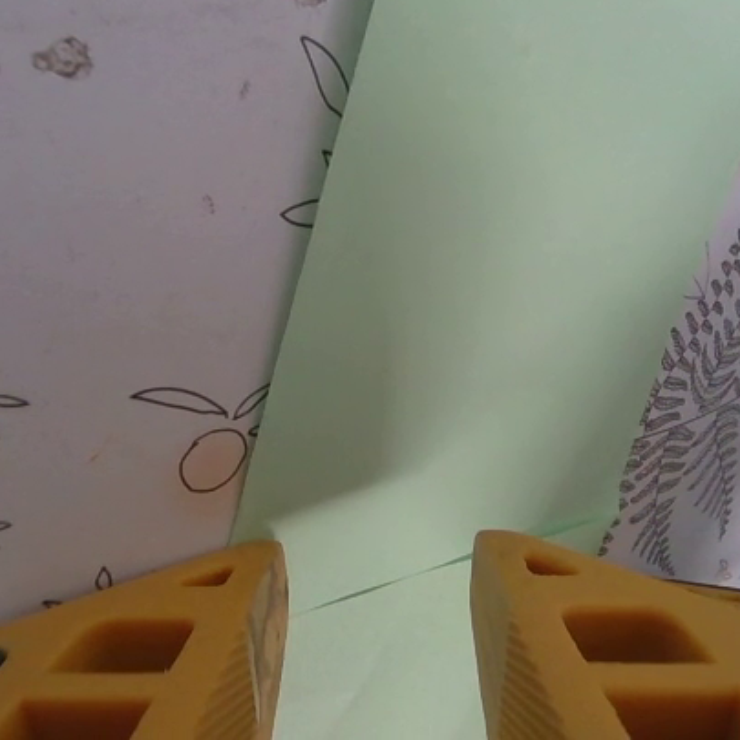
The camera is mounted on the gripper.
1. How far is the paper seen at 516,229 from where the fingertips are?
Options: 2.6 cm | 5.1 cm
5.1 cm
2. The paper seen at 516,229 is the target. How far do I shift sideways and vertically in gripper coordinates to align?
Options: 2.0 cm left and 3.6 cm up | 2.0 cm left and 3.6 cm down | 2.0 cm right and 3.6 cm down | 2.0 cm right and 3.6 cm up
2.0 cm right and 3.6 cm up
